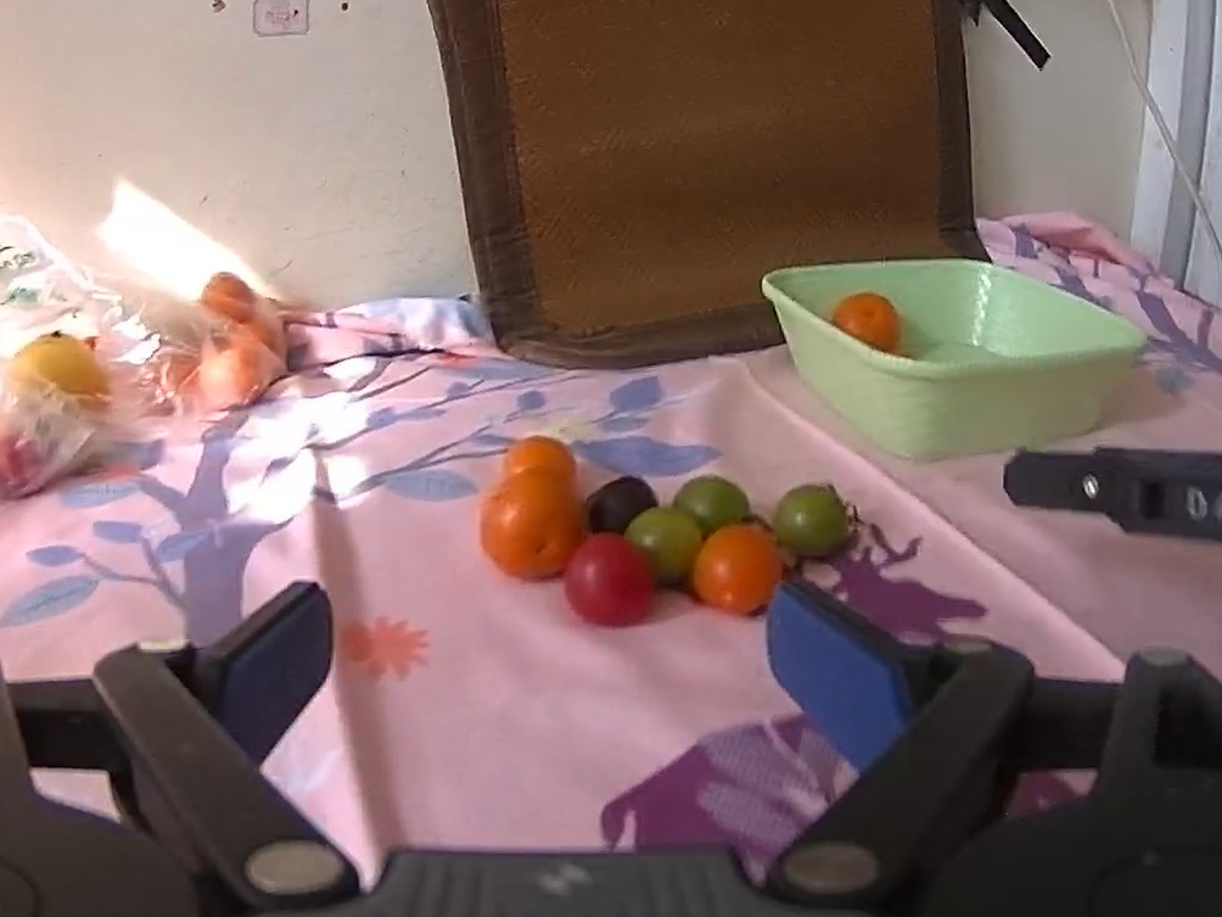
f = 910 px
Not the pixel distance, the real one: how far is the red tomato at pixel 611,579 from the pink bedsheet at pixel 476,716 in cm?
Approximately 6.5 centimetres
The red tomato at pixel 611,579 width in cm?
Approximately 3.0 centimetres
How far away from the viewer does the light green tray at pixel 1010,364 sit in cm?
Approximately 36.6 centimetres
